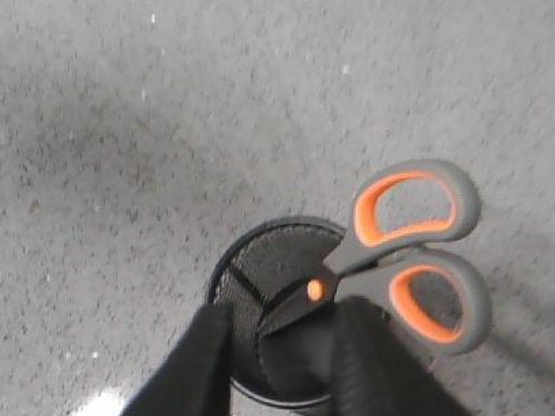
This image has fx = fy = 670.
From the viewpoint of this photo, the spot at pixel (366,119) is 45.0 centimeters away.
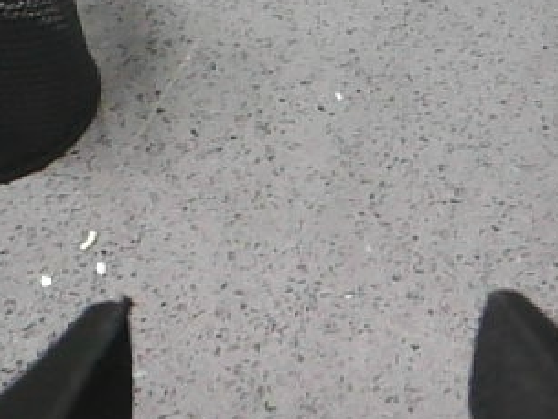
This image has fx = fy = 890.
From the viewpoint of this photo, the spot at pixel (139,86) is 35.3 centimeters away.
